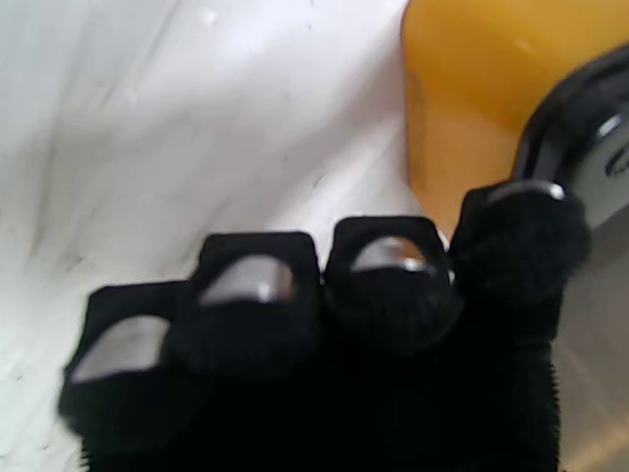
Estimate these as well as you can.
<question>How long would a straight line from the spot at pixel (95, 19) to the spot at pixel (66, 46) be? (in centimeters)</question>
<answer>1.0 centimeters.</answer>
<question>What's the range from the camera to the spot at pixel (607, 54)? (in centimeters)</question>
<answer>9.7 centimeters.</answer>
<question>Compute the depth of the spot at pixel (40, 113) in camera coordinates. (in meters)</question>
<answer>0.114 meters.</answer>
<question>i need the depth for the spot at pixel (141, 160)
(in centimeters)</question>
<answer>13.5 centimeters.</answer>
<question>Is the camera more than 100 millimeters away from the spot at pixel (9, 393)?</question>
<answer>Yep.</answer>
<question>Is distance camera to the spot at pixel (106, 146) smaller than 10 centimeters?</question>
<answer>Nope.</answer>
